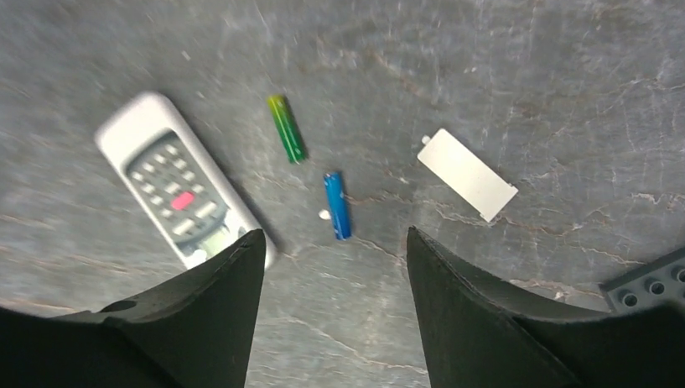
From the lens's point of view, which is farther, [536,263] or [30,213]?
[30,213]

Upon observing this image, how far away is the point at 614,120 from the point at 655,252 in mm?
85

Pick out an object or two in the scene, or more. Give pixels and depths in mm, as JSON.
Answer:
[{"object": "dark studded plate", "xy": [656, 286], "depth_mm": 217}, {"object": "blue battery", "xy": [337, 205], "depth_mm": 228}, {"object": "green battery", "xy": [288, 129], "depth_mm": 224}, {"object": "white battery cover", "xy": [466, 172], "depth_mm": 223}, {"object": "remote control", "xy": [179, 190], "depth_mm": 225}]

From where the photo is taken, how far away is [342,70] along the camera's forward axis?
0.23 metres

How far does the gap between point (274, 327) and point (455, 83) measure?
0.655 ft

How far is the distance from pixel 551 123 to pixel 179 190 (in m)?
0.23

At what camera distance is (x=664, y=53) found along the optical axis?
8.23 inches

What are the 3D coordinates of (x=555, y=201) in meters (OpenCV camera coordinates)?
(0.132, 0.004, 0.224)

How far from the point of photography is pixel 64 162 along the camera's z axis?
24.8 cm

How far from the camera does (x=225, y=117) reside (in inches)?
9.24

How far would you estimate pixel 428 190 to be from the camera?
0.23 meters

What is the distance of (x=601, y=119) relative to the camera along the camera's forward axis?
8.51 inches

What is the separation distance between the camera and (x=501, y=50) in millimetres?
216

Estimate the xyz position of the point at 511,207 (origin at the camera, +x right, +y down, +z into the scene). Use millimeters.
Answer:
(105, 9, 227)

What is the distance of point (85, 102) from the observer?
241mm

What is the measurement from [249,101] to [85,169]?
5.01 inches

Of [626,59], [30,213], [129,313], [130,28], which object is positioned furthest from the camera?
[30,213]

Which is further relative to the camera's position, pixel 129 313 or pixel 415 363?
pixel 415 363
